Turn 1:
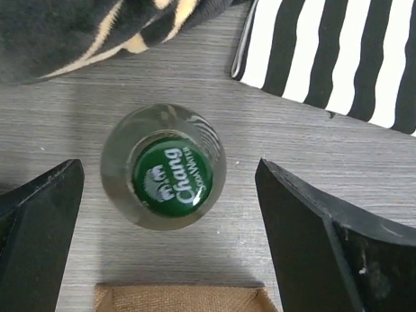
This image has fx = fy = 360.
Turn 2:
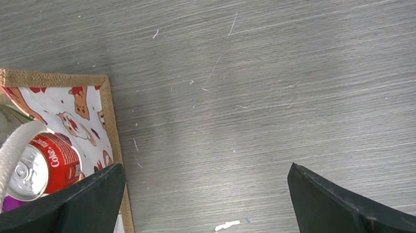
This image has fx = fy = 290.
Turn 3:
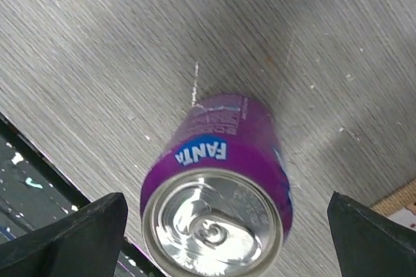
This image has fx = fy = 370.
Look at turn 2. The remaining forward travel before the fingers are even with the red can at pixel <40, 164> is 62mm.
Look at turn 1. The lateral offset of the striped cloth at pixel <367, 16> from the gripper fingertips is 164mm right.
